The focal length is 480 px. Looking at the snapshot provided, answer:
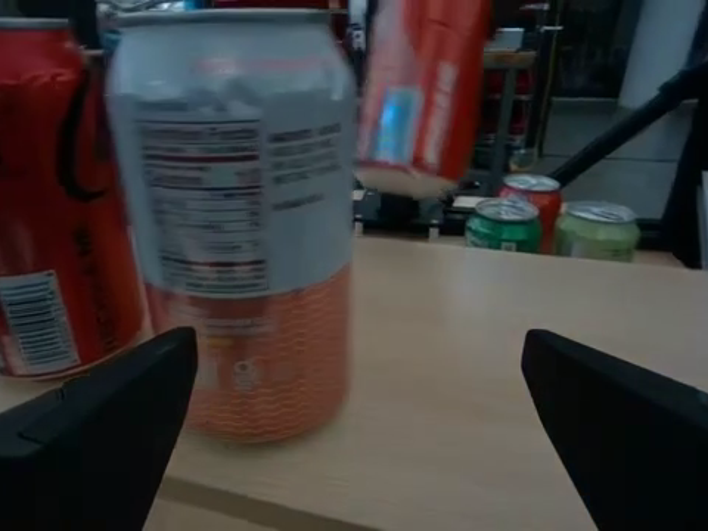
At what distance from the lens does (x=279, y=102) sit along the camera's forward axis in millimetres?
108

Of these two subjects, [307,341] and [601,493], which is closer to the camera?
[601,493]

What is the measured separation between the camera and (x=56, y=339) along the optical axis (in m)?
0.163

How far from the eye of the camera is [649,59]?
16.490 feet

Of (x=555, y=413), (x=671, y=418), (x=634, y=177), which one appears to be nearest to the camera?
(x=671, y=418)

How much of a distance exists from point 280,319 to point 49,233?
0.280ft

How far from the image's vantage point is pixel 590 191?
10.961 feet

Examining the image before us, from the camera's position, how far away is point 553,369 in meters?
0.099

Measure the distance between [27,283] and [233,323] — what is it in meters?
0.080

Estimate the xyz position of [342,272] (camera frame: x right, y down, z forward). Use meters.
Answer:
(-0.004, 0.002, 0.142)

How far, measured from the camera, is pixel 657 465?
7.4cm

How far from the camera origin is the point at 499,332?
223 millimetres

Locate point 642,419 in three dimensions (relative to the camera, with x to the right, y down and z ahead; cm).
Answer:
(4.5, 2.4, 7.7)

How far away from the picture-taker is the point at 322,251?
0.130 m

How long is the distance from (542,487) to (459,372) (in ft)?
0.185

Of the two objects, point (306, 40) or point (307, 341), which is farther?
point (307, 341)

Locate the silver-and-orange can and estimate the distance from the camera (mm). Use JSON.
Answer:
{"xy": [239, 221], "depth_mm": 115}

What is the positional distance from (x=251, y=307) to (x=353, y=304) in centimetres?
12.1
